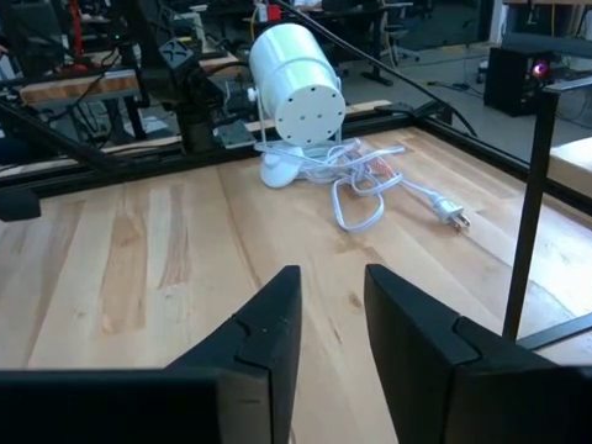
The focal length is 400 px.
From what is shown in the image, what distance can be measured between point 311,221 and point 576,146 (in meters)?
0.281

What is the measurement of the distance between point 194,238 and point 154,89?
245mm

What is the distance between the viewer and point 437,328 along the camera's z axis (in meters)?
0.071

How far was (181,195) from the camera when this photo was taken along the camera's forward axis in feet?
1.793

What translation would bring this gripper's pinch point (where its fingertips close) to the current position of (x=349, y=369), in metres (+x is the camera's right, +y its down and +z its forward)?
(0.025, 0.085, 0.172)

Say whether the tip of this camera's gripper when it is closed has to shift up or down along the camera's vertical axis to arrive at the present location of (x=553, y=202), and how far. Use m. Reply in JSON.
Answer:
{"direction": "up", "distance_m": 0.039}

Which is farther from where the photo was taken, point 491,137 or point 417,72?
point 417,72

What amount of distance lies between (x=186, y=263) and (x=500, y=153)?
42.1 centimetres

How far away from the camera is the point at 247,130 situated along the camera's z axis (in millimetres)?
679

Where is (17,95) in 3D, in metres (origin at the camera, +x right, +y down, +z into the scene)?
(-0.955, -0.434, 1.386)

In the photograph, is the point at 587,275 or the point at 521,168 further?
the point at 521,168

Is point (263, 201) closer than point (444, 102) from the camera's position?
Yes

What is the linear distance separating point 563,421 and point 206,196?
51.9cm

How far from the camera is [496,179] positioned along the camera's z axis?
499mm

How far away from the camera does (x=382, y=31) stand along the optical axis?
4.465 metres

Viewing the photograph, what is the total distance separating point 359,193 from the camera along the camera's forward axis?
470mm

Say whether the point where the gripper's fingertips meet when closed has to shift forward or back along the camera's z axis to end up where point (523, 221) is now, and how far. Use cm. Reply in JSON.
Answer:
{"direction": "forward", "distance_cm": 12.2}

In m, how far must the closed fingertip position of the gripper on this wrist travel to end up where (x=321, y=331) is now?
0.216

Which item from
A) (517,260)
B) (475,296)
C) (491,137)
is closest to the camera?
(517,260)

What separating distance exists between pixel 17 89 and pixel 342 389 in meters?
1.609

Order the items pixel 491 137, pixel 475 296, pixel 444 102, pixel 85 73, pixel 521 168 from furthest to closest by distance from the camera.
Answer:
pixel 491 137
pixel 85 73
pixel 444 102
pixel 521 168
pixel 475 296

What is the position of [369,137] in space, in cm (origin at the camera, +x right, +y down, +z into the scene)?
(12.2, -14.0, 66.9)

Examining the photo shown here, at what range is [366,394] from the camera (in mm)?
263

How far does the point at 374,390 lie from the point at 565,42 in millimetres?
3569

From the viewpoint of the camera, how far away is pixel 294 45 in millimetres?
516

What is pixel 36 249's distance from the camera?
0.459 m

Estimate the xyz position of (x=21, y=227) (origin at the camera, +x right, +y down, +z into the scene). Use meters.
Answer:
(-0.344, 0.007, 0.508)
